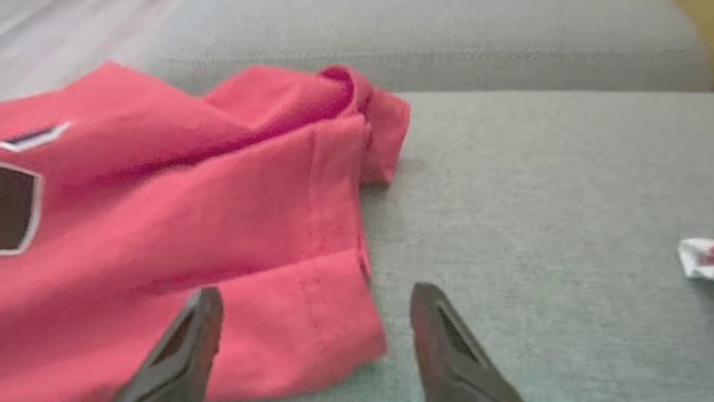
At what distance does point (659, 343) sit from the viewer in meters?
0.145

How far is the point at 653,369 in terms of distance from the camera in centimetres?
13.8

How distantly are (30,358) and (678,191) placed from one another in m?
0.250

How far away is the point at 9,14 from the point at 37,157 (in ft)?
6.645

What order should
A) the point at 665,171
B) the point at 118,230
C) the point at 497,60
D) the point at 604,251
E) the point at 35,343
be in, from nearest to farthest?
the point at 35,343 → the point at 118,230 → the point at 604,251 → the point at 665,171 → the point at 497,60

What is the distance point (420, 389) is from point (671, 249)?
0.112 metres

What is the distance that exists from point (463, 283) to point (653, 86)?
382mm

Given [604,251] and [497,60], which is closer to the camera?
[604,251]

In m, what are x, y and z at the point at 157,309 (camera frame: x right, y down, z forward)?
(-0.062, 0.034, 0.140)

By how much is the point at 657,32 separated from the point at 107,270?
496 mm

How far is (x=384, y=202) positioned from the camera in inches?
7.84

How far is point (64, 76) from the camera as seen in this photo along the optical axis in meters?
1.254

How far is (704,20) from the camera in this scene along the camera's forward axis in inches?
20.12

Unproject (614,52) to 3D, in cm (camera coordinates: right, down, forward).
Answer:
(22.0, -12.5, 44.3)

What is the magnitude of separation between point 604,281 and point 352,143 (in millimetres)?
98

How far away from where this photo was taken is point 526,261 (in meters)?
0.172

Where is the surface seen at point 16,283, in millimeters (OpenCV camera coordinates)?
(-106, 25, 135)

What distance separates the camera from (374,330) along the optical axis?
0.125 m

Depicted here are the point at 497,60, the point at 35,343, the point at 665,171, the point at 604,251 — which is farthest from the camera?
the point at 497,60

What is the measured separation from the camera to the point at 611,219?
0.193 meters

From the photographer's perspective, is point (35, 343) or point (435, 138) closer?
point (35, 343)

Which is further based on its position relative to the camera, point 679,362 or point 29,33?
point 29,33

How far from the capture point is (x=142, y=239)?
0.480 feet
